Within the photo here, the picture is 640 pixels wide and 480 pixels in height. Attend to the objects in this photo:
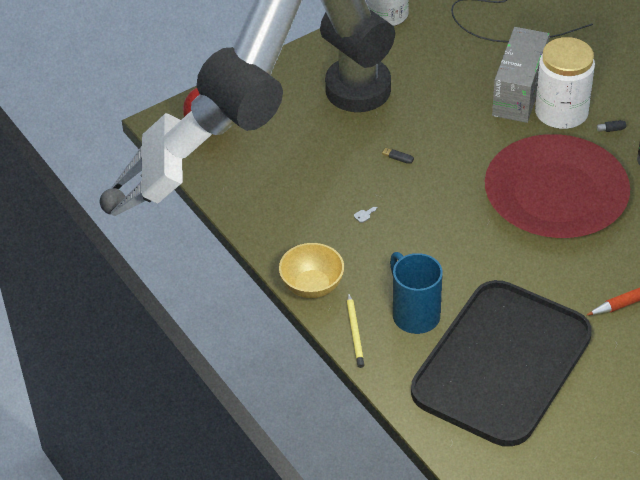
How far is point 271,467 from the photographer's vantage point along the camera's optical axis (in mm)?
1894

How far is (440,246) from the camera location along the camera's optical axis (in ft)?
8.16

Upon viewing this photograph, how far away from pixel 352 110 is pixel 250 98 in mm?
474

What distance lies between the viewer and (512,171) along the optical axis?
8.458 ft

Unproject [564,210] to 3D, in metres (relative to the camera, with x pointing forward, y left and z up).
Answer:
(2.526, -0.376, 0.045)

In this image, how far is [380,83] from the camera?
8.807 feet

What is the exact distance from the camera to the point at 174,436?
7.278 ft

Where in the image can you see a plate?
(557, 186)

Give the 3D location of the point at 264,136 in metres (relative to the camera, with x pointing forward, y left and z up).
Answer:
(2.658, 0.090, 0.167)

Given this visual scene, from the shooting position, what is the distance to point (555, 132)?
8.684ft

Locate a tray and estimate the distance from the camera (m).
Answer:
[501,362], 2.332 m

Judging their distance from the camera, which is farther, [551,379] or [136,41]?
[136,41]

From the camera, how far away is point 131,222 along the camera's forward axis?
3537mm

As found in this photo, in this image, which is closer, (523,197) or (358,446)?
(523,197)

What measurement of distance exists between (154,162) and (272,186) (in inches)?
10.87

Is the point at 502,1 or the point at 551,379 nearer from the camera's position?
the point at 551,379

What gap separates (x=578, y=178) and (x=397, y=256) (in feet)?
1.24

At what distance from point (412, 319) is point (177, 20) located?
5.971ft

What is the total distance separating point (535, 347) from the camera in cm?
234.8
